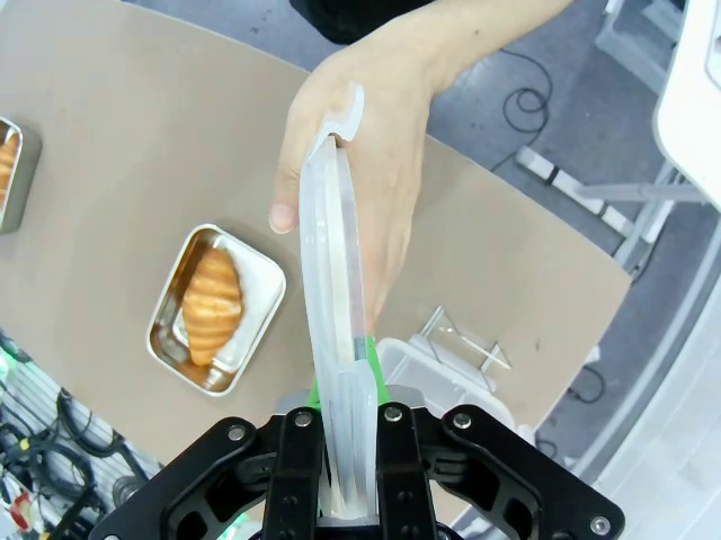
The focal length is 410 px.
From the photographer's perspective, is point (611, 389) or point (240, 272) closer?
point (240, 272)

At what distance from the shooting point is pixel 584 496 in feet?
0.23

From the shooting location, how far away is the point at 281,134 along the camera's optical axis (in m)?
0.46

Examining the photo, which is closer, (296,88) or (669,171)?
(296,88)

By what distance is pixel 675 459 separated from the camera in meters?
1.04

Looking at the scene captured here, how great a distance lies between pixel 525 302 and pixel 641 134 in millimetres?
1280

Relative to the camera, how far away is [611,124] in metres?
1.23

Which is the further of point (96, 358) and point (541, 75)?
point (541, 75)

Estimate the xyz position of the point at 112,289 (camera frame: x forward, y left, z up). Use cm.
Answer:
(52.2, 37.1, -2.1)

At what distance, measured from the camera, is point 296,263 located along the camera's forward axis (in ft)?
1.57

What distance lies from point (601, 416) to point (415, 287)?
52.49 inches

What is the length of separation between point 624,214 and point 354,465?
4.796ft

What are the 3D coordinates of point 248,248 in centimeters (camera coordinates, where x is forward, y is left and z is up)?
(47.6, 13.9, 3.3)

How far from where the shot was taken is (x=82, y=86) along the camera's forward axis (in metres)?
0.51

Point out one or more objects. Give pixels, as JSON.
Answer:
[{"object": "clear lid", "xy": [331, 271]}]

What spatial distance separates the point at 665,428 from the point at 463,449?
1643 mm

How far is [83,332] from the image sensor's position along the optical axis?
1.754 feet

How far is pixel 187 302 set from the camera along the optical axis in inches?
17.70
